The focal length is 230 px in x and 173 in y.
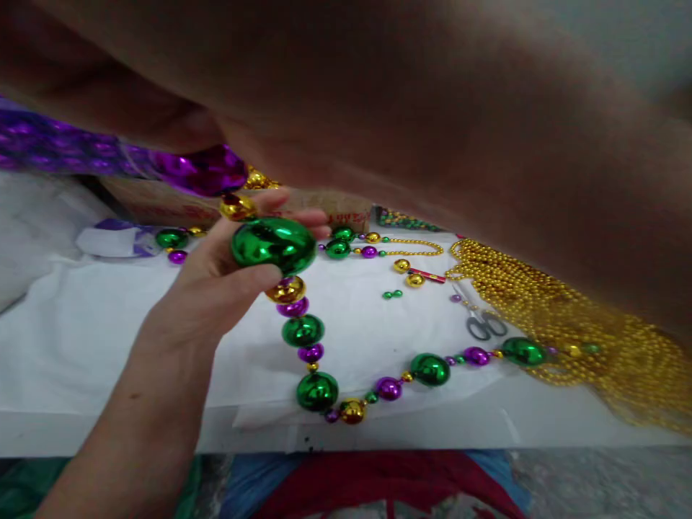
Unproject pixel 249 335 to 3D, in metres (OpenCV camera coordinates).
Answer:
(-0.158, 0.167, 0.383)

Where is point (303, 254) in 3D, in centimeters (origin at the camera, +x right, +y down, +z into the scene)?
(-2.9, -0.5, 16.1)

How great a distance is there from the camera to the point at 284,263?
0.16 m

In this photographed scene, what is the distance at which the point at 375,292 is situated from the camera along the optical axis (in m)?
0.47

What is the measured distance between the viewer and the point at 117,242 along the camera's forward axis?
1.522 ft

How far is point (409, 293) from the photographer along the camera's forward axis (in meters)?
0.47

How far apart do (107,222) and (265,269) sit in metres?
0.62

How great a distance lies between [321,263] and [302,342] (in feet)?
0.84

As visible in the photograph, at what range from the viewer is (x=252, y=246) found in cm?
14.5

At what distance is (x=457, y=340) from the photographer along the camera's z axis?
0.41 metres

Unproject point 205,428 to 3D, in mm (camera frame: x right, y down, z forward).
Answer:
(-186, 297, 309)

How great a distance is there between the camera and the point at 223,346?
37.2 cm

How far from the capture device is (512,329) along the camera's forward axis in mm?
409

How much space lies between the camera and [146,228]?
504mm
